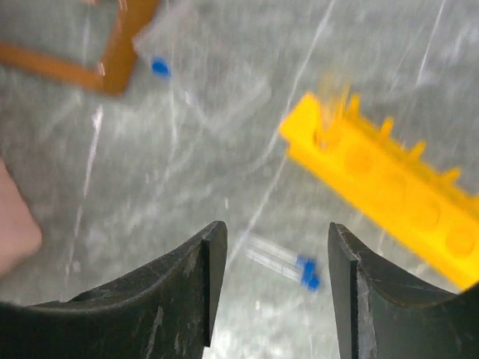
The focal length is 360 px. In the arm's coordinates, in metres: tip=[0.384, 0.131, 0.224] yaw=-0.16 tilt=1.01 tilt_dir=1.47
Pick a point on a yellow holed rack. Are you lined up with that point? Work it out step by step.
Yellow holed rack: pixel (441, 220)
Where the gripper would land if lowered vertically: (306, 232)
Gap right in the image ≈ 0.106 m
Gap up in the image ≈ 0.009 m
Image right, in the arm's axes = (cos(yaw), sin(yaw)) = (cos(-0.16), sin(-0.16)) = (0.987, -0.159)
Image up, in the arm's axes = (-sin(yaw), cos(yaw)) = (0.159, 0.987)
Move = gap right * image right + gap up * image up = 0.106 * (0.987, -0.159) + 0.009 * (0.159, 0.987) = (0.106, -0.008) m
Target = tip + move = (0.384, 0.131) + (0.106, -0.008) = (0.490, 0.123) m
Distance to move = sqrt(0.106^2 + (-0.008)^2) = 0.106 m
Lined up (within 0.02 m)? 0.106 >= 0.02, so no
